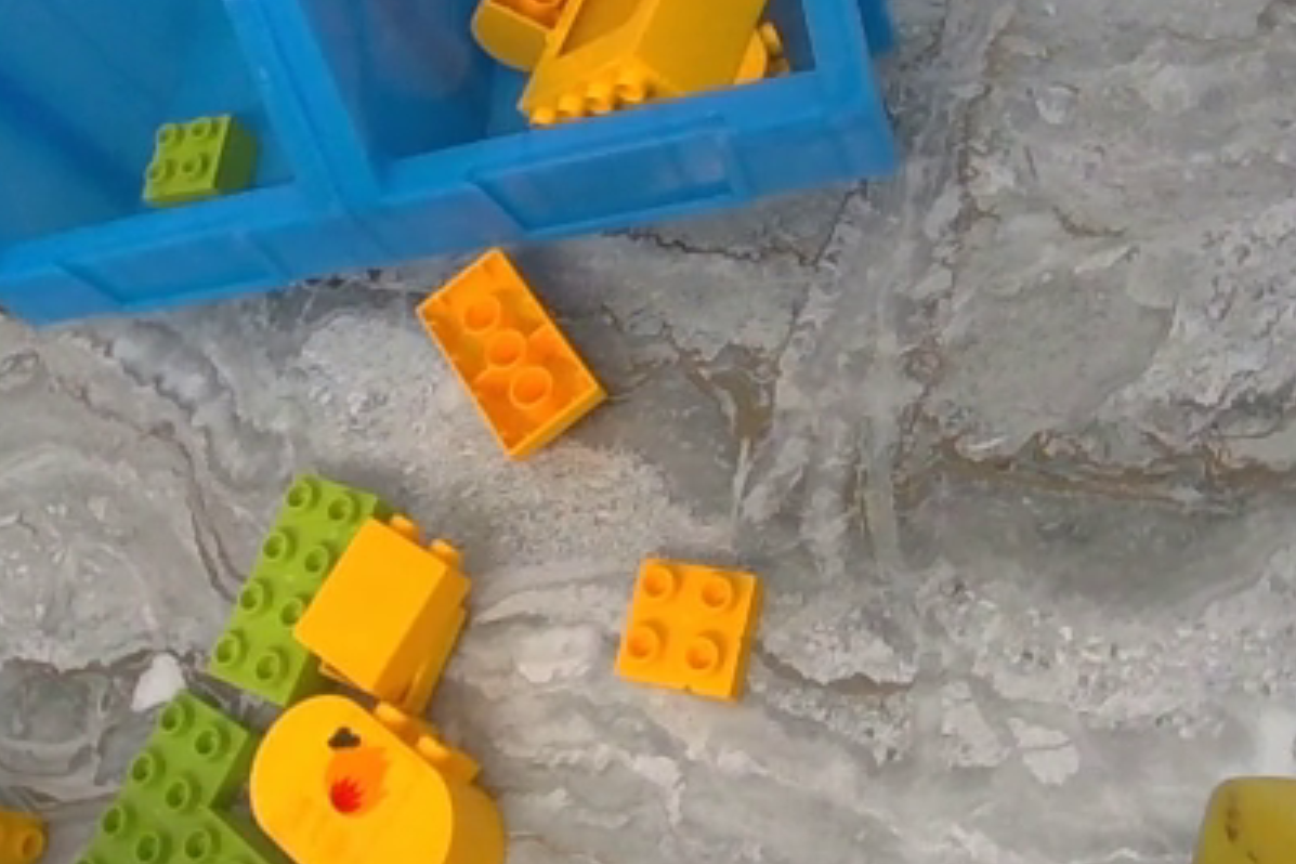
Width of the orange two-by-four brick at x=514, y=362 please. [centimeters] A rough figure will do. Answer in JSON.
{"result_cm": 3}
teleop here, will the small orange square at x=696, y=612 fit between the pads at 6 centimeters open? Answer in JSON.
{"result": true}
